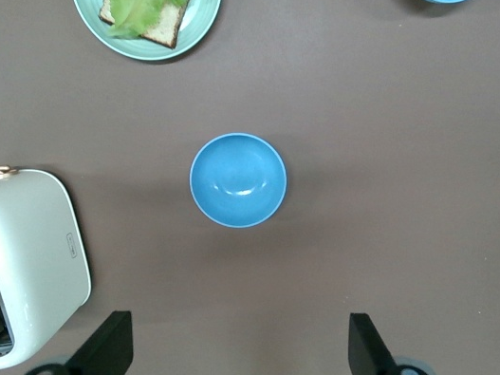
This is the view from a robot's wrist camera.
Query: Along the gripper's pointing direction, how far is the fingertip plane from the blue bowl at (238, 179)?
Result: 39.2cm
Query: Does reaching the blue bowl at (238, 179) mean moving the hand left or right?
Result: Left
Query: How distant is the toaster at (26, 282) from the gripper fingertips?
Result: 38.8cm
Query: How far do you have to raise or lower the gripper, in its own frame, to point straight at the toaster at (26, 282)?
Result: Down: 8.1cm
